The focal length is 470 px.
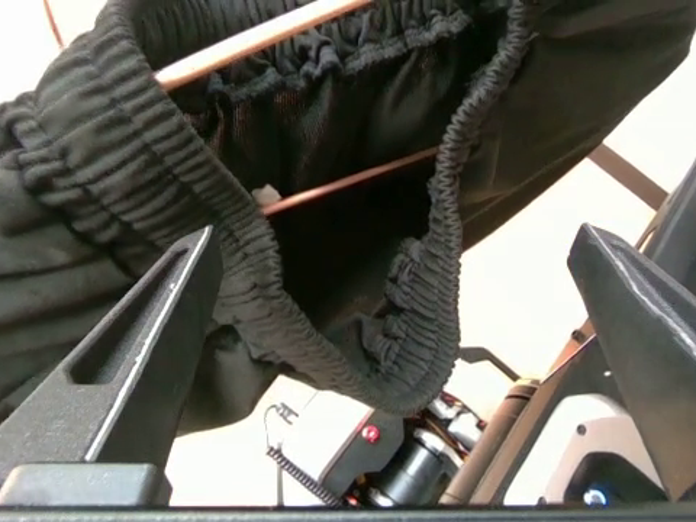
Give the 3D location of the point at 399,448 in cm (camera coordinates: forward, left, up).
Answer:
(91.0, -10.0, -36.7)

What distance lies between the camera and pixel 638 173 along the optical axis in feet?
4.60

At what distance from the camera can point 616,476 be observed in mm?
332

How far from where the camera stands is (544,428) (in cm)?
34.7

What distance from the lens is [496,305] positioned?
1.29m

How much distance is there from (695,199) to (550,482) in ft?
0.91

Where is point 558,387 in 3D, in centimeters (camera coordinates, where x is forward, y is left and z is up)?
(36.1, -16.5, -10.0)

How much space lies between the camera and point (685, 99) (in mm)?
1206

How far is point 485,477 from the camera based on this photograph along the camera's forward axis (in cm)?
36.7

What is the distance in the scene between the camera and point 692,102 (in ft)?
3.92

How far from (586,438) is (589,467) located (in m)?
0.02

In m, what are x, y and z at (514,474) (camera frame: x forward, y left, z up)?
(0.334, -0.120, -0.155)

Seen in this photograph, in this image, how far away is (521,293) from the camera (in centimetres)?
130.6

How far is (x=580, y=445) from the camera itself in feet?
1.09

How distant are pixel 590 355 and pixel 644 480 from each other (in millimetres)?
94
